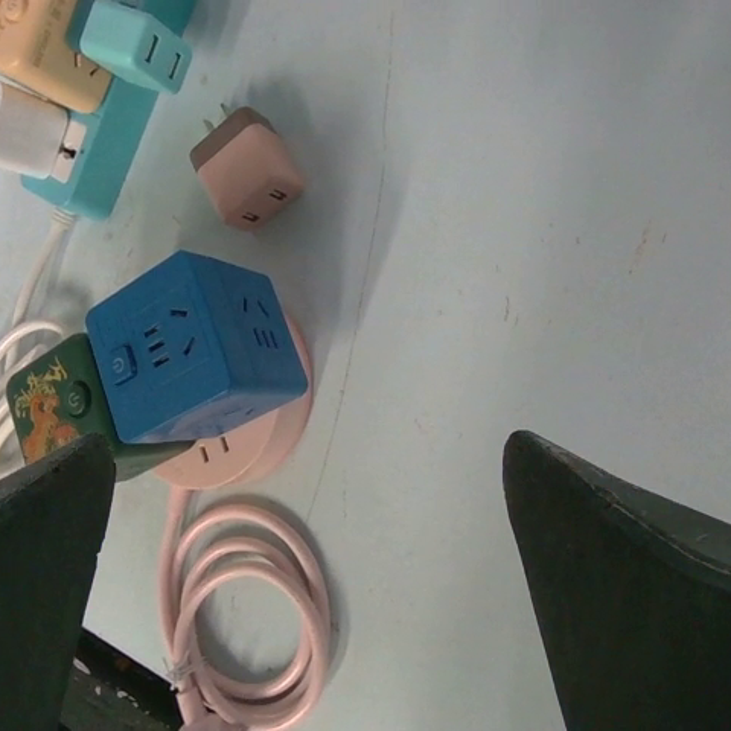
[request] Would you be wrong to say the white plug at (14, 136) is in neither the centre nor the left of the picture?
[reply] yes
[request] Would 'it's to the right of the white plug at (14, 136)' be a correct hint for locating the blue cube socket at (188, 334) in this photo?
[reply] yes
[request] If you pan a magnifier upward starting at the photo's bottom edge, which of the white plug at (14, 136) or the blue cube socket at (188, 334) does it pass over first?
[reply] the blue cube socket
